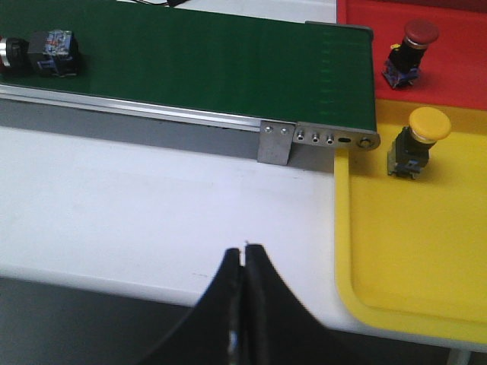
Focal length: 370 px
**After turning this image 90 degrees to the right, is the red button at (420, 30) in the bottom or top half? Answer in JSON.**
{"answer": "bottom"}

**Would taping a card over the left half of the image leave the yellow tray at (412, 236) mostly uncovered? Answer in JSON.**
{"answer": "yes"}

